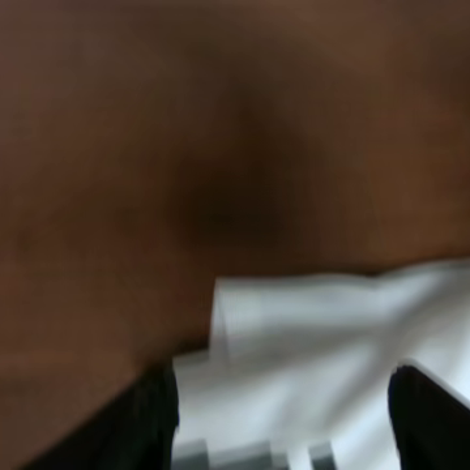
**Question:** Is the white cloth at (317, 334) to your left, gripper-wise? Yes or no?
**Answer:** no

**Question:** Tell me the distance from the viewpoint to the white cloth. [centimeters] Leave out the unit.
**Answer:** 21.7

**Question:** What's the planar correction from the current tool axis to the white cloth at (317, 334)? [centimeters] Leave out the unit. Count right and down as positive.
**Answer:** 1.7, 6.9

